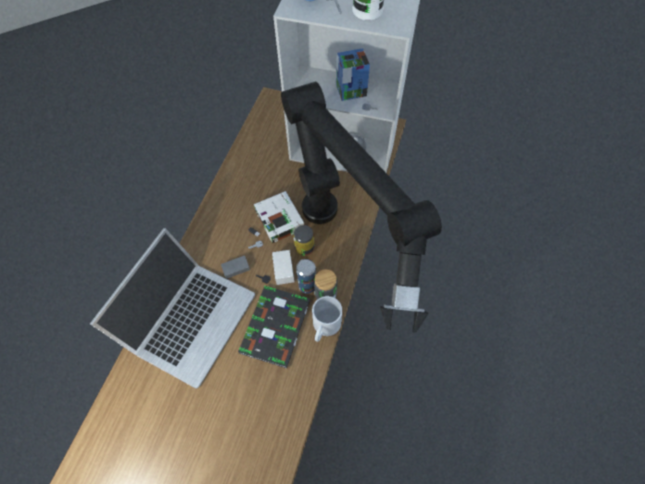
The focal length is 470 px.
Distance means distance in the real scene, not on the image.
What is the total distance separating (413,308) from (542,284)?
1304 mm

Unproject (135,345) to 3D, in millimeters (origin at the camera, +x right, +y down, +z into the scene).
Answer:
(-519, 286, 1312)

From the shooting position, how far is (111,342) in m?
2.045

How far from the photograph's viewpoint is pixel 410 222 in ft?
3.561

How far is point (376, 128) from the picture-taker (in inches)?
64.56

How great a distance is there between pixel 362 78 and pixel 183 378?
0.981 metres

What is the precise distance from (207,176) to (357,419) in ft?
4.638

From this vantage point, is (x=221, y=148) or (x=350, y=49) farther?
(x=221, y=148)

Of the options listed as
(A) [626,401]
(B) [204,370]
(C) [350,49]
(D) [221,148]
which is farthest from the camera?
(D) [221,148]

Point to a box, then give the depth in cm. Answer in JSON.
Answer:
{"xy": [278, 216], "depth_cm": 150.3}

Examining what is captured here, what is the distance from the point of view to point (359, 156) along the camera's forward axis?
1.165m

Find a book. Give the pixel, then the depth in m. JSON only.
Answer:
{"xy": [274, 326], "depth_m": 1.356}

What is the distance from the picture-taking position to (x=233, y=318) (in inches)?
53.97

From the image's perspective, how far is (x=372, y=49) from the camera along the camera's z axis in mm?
1364

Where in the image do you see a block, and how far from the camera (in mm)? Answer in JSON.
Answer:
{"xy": [234, 267], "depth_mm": 1438}

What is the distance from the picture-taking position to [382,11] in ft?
3.776

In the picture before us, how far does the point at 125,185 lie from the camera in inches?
96.29

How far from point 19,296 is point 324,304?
5.267 feet

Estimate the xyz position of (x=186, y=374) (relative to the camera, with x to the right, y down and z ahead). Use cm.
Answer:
(-37.2, 36.1, 129.6)
